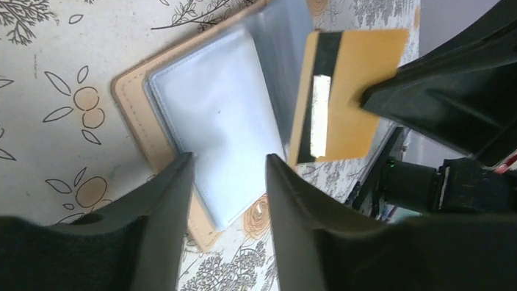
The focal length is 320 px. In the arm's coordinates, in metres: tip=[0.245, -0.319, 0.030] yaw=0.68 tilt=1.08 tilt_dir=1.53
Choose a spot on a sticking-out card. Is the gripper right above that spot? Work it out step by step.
Sticking-out card: pixel (352, 57)
Where the gripper would land: (205, 152)
Error right in the image ≈ 0.051 m
Error up in the image ≈ 0.047 m
Image right, in the arm's axes = (cos(yaw), sin(yaw)) = (cos(0.68), sin(0.68)) = (0.778, 0.629)
Image up, in the arm's axes = (-sin(yaw), cos(yaw)) = (-0.629, 0.778)
Move = error right × image right + error up × image up = 0.051 × (0.778, 0.629) + 0.047 × (-0.629, 0.778) = (0.010, 0.069) m
New position = tip + move = (0.245, -0.319) + (0.010, 0.069) = (0.255, -0.250) m
Length of the move = √(0.010² + 0.069²) = 0.070 m
Lined up (within 0.02 m)? 0.070 ≥ 0.02, so no
